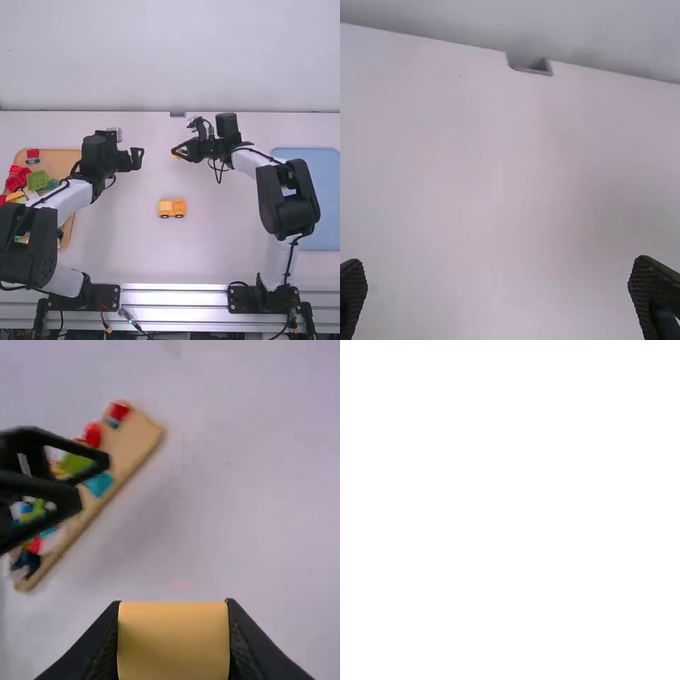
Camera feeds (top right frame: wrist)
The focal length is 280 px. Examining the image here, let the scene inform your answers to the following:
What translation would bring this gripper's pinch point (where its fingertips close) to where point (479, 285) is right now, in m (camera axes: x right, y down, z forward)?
(-0.020, 0.057, 0.124)

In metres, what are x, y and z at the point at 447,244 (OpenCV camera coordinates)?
(-0.051, 0.061, 0.222)

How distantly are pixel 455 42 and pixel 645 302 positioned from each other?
36.0 centimetres

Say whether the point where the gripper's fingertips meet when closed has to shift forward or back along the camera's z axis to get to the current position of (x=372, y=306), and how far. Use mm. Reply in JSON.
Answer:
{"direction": "forward", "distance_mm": 89}

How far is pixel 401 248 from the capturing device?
20.6cm

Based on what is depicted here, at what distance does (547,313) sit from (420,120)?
0.209 metres

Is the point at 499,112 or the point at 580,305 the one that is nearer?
the point at 580,305

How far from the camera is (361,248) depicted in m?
0.195

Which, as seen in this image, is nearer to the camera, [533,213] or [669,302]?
[669,302]

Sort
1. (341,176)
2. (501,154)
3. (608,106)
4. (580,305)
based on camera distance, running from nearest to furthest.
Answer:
1. (341,176)
2. (580,305)
3. (501,154)
4. (608,106)

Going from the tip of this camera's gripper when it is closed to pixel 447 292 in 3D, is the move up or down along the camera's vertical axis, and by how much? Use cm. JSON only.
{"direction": "down", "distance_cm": 5.8}

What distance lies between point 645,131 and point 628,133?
0.038 metres

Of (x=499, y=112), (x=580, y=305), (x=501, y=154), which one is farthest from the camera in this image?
(x=499, y=112)

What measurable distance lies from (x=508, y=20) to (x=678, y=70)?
1.135ft

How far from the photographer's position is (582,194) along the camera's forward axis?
0.306 meters

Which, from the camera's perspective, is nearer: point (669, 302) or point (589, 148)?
point (669, 302)

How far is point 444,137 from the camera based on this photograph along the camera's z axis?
0.267 meters

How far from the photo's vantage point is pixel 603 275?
0.885 feet

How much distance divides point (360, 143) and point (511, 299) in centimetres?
18.2

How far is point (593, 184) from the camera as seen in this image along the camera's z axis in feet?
1.044

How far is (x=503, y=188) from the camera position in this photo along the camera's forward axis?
0.267 meters

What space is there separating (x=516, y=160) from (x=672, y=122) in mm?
306

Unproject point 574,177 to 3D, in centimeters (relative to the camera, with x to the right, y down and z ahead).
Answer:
(7.2, 0.8, 31.2)

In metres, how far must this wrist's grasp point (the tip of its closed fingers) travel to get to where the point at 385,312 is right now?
0.137

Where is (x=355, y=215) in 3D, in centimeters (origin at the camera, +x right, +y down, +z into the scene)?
(-11.7, 3.5, 20.3)

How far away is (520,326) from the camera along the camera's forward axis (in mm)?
217

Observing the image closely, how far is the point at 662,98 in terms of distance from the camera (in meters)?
0.473
